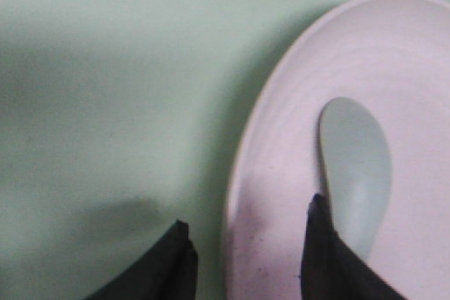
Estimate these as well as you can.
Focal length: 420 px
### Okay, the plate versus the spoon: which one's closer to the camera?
The spoon

